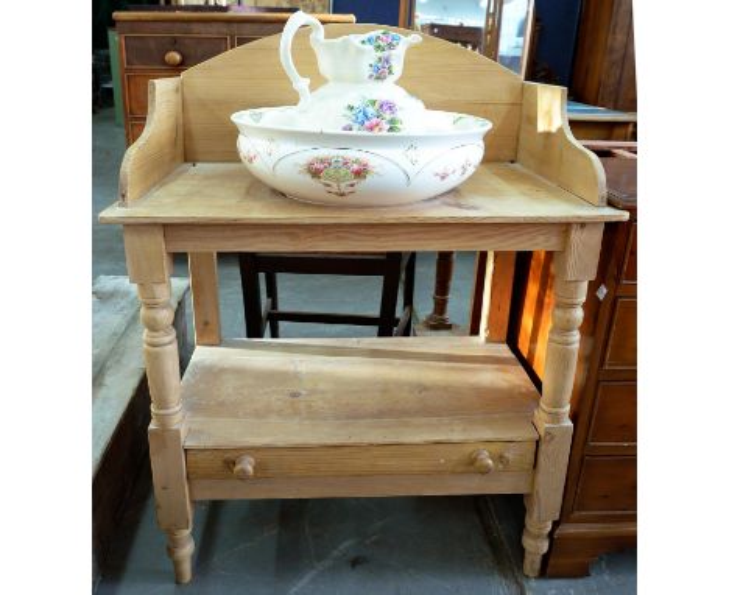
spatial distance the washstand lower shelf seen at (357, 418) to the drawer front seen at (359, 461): 0.09 metres
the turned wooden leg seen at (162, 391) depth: 1.54 metres
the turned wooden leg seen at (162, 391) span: 0.60 metres
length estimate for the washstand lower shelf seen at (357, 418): 0.62 metres
